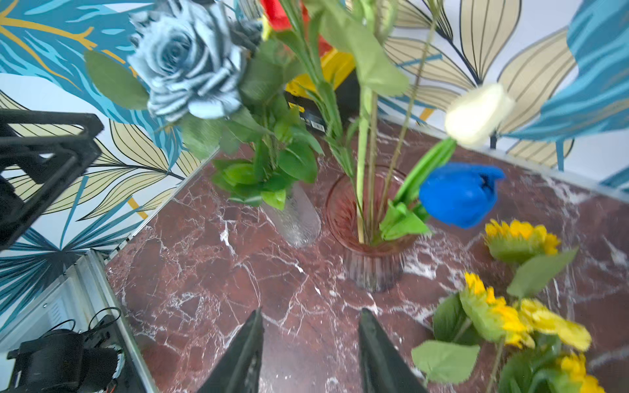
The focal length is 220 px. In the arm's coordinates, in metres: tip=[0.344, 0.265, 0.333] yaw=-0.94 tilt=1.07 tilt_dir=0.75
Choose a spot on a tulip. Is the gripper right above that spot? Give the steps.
Tulip: at (457, 191)
Spot straight below the gripper: (351, 344)
Offset right in the image ≈ 0.082 m
Offset up in the image ≈ 0.060 m
Image right, in the arm's axes = (cos(yaw), sin(yaw)) = (cos(-0.94), sin(-0.94)) = (0.590, -0.808)
Image up, in the arm's axes = (-sin(yaw), cos(yaw)) = (0.808, 0.590)
Move = offset right × image right + offset up × image up = 0.082 × (0.590, -0.808) + 0.060 × (0.808, 0.590) = (0.097, -0.031) m
Goal = tip + move = (0.344, 0.265) + (0.097, -0.031) = (0.441, 0.234) m
Length of the move = √(0.097² + (-0.031)²) = 0.102 m
Lined up (within 0.02 m)? 0.102 ≥ 0.02, so no
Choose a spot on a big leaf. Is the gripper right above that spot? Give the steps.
Big leaf: at (446, 361)
Spot straight below the gripper: (351, 344)
Offset right in the image ≈ 0.124 m
Offset up in the image ≈ -0.018 m
Image right, in the arm's axes = (cos(yaw), sin(yaw)) = (cos(-0.94), sin(-0.94)) = (0.590, -0.808)
Image up, in the arm's axes = (-sin(yaw), cos(yaw)) = (0.808, 0.590)
Move = offset right × image right + offset up × image up = 0.124 × (0.590, -0.808) + (-0.018) × (0.808, 0.590) = (0.059, -0.111) m
Goal = tip + move = (0.344, 0.265) + (0.059, -0.111) = (0.403, 0.154) m
Length of the move = √(0.059² + (-0.111)²) = 0.126 m
Lined up (within 0.02 m)? 0.126 ≥ 0.02, so no
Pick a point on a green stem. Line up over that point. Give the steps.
Green stem: at (501, 344)
Spot straight below the gripper: (351, 344)
Offset right in the image ≈ 0.193 m
Offset up in the image ≈ -0.001 m
Image right, in the arm's axes = (cos(yaw), sin(yaw)) = (cos(-0.94), sin(-0.94)) = (0.590, -0.808)
Image up, in the arm's axes = (-sin(yaw), cos(yaw)) = (0.808, 0.590)
Move = offset right × image right + offset up × image up = 0.193 × (0.590, -0.808) + (-0.001) × (0.808, 0.590) = (0.113, -0.157) m
Goal = tip + move = (0.344, 0.265) + (0.113, -0.157) = (0.457, 0.108) m
Length of the move = √(0.113² + (-0.157)²) = 0.193 m
Lined up to begin with (within 0.02 m)? 0.193 ≥ 0.02, so no
